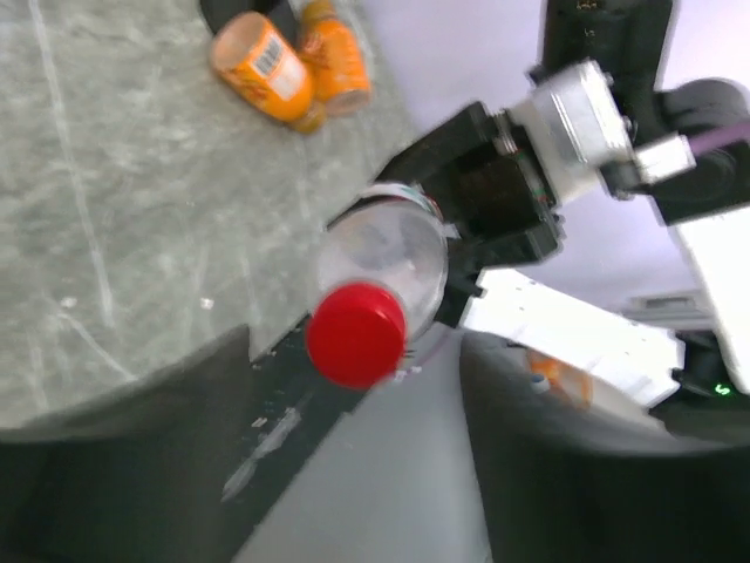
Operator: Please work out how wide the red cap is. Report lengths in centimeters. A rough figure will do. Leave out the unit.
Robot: 3
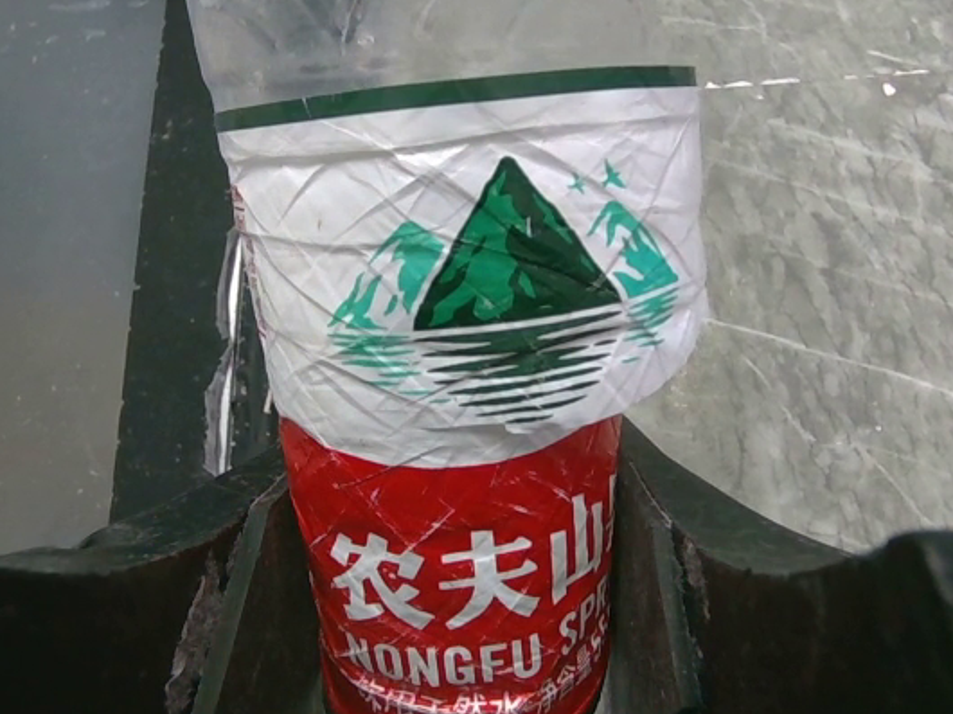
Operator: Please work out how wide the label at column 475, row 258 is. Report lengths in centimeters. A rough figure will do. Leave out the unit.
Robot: 5
